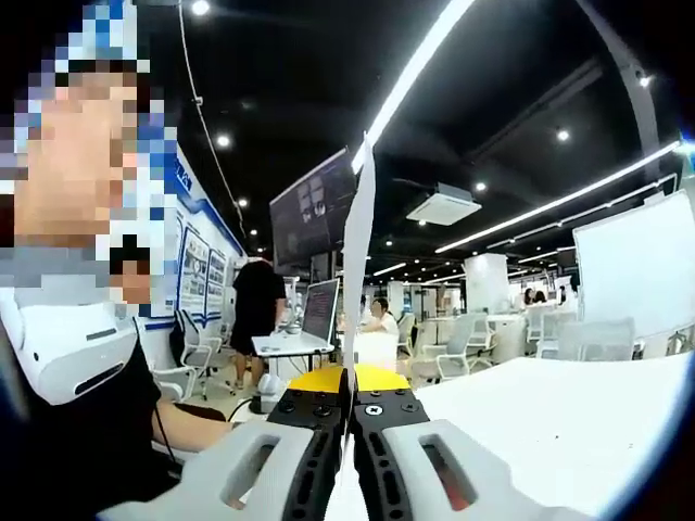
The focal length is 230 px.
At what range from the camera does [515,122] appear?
166.5 cm

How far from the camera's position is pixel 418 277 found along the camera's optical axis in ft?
16.244

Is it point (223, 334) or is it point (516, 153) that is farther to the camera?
point (223, 334)

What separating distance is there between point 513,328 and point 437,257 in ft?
8.143

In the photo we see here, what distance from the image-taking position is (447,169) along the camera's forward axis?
2782 millimetres

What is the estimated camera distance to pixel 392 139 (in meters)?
2.371

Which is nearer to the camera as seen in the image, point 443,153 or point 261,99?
point 261,99

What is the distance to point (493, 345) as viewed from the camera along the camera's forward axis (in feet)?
8.794

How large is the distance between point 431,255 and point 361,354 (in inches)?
134.62

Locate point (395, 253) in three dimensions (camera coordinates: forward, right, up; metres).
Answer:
(4.774, 1.016, 0.220)

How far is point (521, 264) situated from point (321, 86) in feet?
19.914

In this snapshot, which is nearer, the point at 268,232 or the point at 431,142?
the point at 431,142

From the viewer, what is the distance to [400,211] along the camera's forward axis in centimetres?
395.3

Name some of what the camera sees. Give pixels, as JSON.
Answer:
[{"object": "white tabletop", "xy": [565, 418]}, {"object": "paper", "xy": [358, 250]}]

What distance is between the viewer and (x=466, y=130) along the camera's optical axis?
2.035 metres

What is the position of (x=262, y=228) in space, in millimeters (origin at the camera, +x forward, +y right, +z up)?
(4840, -1907, 790)

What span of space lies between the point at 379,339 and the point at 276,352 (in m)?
1.653

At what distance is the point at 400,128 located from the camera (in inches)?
86.21
